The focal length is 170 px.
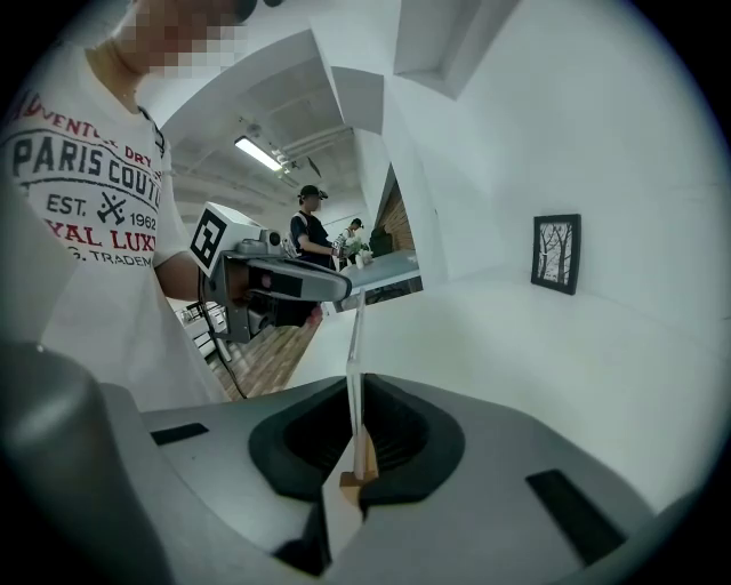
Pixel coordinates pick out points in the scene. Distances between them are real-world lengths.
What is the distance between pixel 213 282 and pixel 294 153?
308.4 cm

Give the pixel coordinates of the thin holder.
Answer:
[355, 354]

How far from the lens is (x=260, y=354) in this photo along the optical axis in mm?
2095

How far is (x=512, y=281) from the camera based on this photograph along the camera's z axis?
1.169ft

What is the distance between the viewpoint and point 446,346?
0.829 feet

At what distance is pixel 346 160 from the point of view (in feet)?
10.349

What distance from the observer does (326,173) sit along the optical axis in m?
3.469

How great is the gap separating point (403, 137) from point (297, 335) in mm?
2569

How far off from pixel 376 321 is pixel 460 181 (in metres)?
0.467

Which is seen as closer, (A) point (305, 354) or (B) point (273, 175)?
(A) point (305, 354)

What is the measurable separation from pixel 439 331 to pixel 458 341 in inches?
1.78

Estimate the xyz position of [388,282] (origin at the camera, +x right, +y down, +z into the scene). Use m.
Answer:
(0.147, -0.042, 1.010)

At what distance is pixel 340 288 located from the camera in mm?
178

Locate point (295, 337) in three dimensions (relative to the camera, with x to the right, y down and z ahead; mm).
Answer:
(-1010, 703, 2396)

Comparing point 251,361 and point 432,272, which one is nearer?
point 432,272

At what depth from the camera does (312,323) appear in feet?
0.723

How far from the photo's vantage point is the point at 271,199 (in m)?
3.720

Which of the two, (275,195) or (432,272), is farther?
(275,195)
